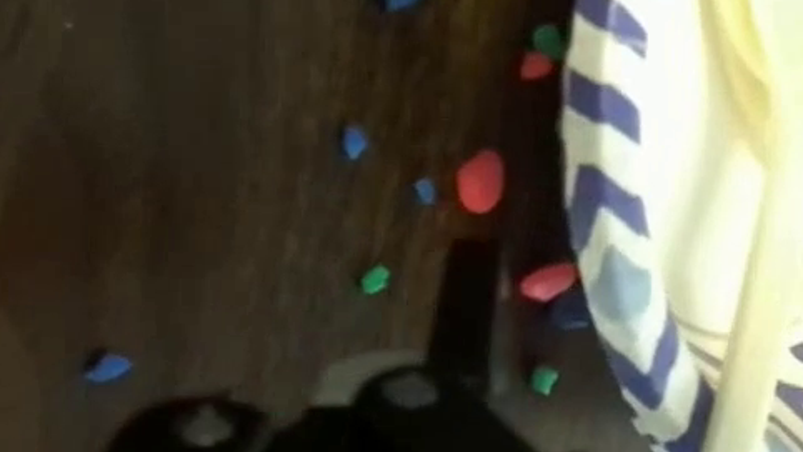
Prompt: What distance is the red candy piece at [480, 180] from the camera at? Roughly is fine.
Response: 0.22 m

